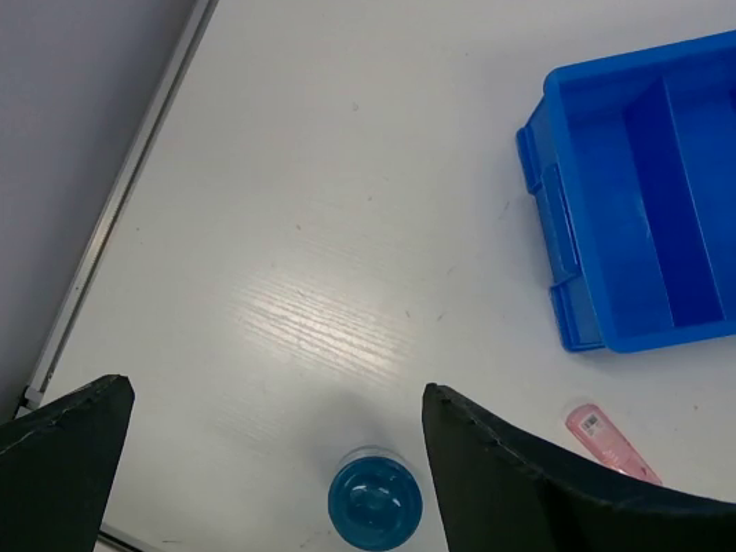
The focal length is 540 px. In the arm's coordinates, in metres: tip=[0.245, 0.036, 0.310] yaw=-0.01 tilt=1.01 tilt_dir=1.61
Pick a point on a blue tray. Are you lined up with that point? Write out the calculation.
Blue tray: at (627, 143)
Going straight down, the gripper lands at: (319, 396)
Offset right in the image ~ 0.250 m
Offset up in the image ~ 0.206 m
Image right, in the arm's axes = (cos(yaw), sin(yaw)) = (cos(-0.01), sin(-0.01)) = (1.000, -0.010)
Image up, in the arm's axes = (-sin(yaw), cos(yaw)) = (0.010, 1.000)
Move = offset right * image right + offset up * image up = 0.250 * (1.000, -0.010) + 0.206 * (0.010, 1.000) = (0.252, 0.203) m
Target = tip + move = (0.245, 0.036) + (0.252, 0.203) = (0.497, 0.239) m
Length of the move = sqrt(0.252**2 + 0.203**2) = 0.324 m
Lined up (within 0.02 m)? 0.324 >= 0.02, so no
